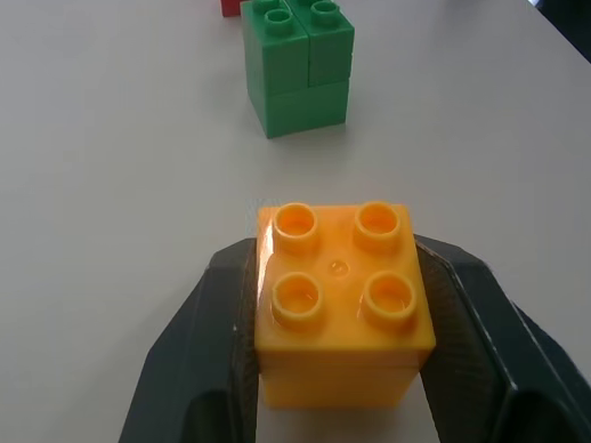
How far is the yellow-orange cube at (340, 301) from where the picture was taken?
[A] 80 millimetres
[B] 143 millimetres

[A]

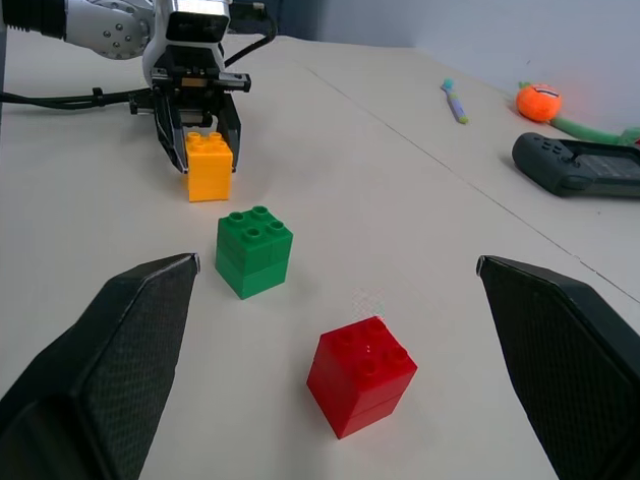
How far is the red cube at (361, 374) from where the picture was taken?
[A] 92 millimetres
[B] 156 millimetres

[B]

